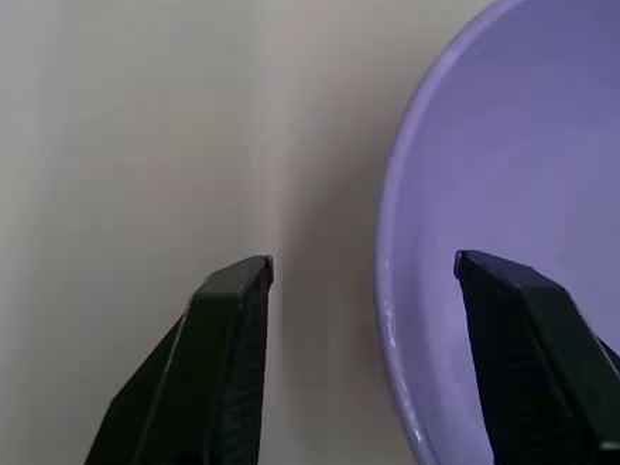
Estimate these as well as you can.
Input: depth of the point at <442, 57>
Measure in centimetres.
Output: It's roughly 8 cm from the lens.
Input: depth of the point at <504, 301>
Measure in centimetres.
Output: It's roughly 8 cm from the lens.
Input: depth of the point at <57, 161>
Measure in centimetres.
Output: It's roughly 14 cm from the lens.
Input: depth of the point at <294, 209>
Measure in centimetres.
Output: It's roughly 14 cm from the lens.
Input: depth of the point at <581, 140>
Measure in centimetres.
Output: It's roughly 13 cm from the lens.
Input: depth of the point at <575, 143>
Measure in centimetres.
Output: It's roughly 13 cm from the lens.
